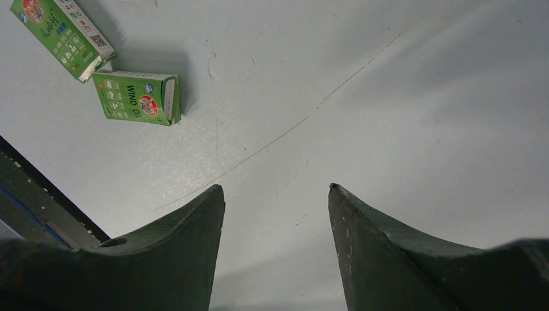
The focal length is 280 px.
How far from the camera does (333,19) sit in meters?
0.156

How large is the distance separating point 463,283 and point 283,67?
15.3cm

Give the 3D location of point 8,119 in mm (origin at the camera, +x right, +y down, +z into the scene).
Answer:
(-259, -36, 266)

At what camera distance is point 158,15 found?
0.180 metres

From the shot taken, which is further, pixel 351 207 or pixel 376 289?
pixel 351 207

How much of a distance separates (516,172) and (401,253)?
0.163 meters

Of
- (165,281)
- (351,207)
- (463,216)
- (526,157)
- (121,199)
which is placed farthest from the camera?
(121,199)

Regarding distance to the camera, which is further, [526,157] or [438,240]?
[526,157]

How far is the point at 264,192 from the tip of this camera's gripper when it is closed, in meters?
0.083

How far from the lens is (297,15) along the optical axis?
159mm

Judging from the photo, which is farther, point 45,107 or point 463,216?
point 45,107

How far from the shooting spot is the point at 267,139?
205mm

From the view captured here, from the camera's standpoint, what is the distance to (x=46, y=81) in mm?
232

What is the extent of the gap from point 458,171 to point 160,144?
22.4 centimetres

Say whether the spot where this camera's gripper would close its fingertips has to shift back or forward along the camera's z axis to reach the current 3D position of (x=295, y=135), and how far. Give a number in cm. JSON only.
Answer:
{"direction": "forward", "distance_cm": 4.8}

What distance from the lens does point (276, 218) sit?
24.2 cm

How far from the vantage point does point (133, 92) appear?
0.626 feet

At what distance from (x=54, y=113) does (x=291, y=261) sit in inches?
10.01

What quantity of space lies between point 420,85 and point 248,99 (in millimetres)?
108

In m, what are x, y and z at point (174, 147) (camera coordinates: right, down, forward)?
(-0.085, -0.008, 0.231)

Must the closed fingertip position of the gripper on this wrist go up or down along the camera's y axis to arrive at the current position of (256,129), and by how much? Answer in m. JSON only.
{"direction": "up", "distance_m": 0.037}

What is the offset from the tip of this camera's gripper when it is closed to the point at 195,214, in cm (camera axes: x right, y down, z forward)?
(-2.8, 0.3, -5.1)

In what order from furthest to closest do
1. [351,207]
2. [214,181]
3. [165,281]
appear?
[214,181] > [351,207] > [165,281]

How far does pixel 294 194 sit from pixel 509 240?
0.157 m

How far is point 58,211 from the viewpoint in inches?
12.63

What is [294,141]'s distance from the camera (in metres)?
0.200

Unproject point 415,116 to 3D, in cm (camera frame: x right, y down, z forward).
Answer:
(8.5, -2.5, 17.0)
